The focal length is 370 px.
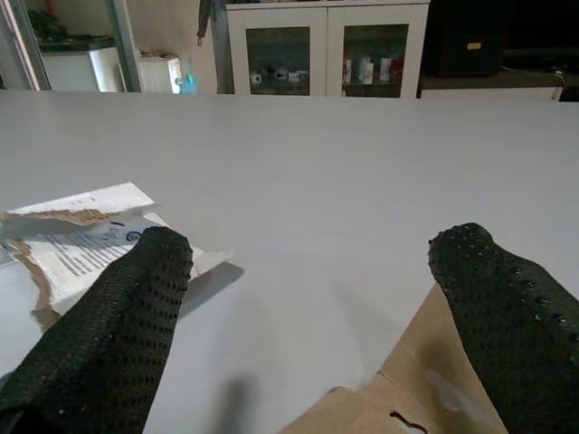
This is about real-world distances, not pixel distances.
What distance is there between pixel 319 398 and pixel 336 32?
1.240m

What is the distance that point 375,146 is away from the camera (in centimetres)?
42.6

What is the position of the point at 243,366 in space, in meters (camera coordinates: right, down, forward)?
(-0.019, 0.069, 0.166)

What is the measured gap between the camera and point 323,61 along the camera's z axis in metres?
1.232

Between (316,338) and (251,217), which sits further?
(251,217)

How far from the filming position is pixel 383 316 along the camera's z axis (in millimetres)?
189

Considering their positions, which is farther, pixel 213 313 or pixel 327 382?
pixel 213 313

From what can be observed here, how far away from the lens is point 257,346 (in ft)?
0.575

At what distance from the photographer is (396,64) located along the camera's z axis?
1.233 metres

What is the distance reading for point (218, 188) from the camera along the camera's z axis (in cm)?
33.6

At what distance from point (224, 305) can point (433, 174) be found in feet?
0.803

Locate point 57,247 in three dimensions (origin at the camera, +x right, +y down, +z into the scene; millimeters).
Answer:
(-114, 17, 182)

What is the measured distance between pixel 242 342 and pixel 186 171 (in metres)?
0.237

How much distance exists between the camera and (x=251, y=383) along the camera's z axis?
0.158m

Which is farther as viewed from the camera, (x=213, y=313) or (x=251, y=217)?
(x=251, y=217)

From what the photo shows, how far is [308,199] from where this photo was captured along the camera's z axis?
31.0 centimetres

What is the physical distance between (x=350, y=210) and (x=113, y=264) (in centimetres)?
23.1
